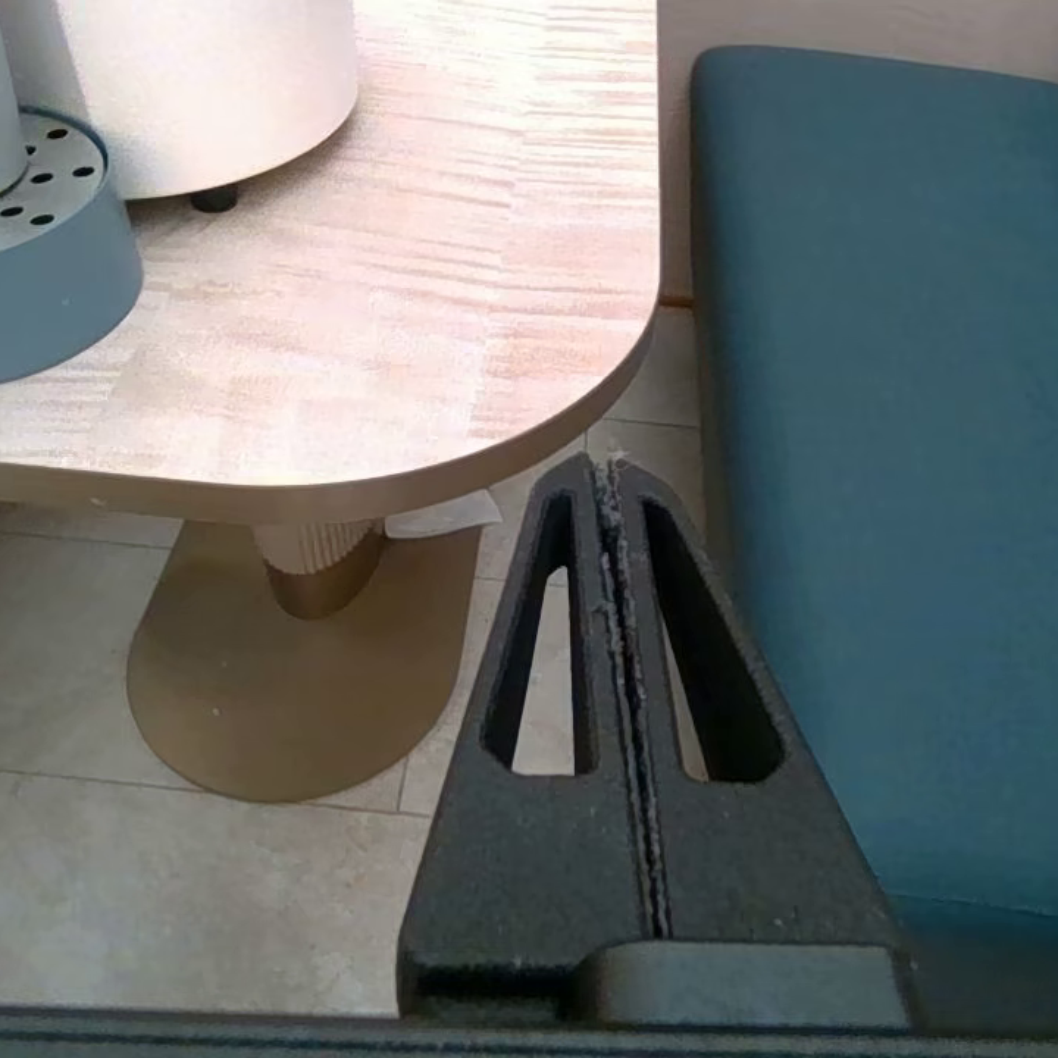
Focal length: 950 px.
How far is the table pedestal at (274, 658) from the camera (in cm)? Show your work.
Actual size ≈ 38.5 cm
Edge pixels: (131, 648), (456, 671)
Apparent size = √((456 − 131)² + (671 − 648)²) = 326 px
Distance from the camera = focal length × actual size ÷ apparent size = 950 × 38.5 ÷ 326 = 112.2 cm
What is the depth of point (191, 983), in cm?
87.8
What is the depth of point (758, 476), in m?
0.738
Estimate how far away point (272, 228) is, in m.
0.415
